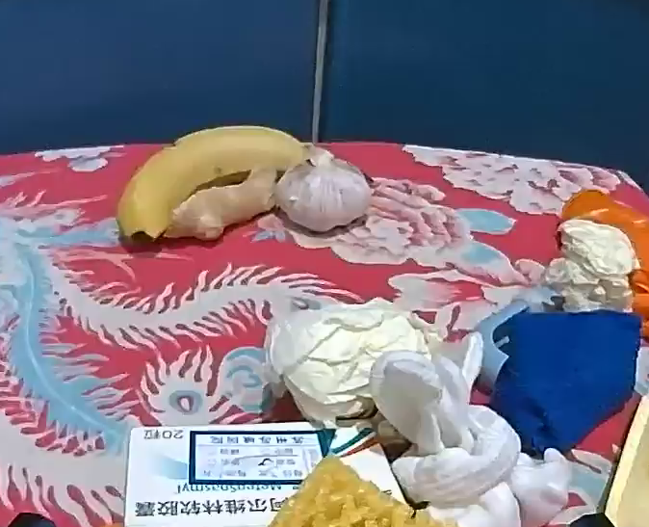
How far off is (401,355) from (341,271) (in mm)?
139

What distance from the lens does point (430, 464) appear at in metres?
0.179

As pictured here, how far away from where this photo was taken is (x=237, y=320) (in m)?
0.286

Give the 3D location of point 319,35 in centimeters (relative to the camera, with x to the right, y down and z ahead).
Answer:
(-0.4, -21.0, 51.7)

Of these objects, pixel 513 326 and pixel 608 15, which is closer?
pixel 513 326

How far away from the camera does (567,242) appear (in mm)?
291

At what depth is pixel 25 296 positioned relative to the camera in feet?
0.956

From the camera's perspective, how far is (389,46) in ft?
1.774

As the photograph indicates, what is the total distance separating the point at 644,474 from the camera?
19.9 cm

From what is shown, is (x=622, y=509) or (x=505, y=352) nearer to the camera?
(x=622, y=509)

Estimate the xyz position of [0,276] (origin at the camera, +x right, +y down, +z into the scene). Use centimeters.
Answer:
(-18.5, 0.2, 30.6)

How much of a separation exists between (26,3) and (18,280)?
0.270 m

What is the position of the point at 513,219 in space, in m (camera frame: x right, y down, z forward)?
(0.128, -0.032, 0.390)

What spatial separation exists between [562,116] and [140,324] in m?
0.547

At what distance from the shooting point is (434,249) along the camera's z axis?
34.8cm

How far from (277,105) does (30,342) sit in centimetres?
35.3

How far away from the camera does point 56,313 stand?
11.12 inches

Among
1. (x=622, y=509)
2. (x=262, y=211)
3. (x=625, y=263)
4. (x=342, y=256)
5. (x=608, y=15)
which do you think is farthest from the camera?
(x=608, y=15)

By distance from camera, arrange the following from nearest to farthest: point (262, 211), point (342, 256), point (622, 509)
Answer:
point (622, 509) → point (342, 256) → point (262, 211)

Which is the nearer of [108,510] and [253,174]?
[108,510]

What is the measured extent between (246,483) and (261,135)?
10.41 inches

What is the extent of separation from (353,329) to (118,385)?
11.2 centimetres

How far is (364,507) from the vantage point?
157 mm
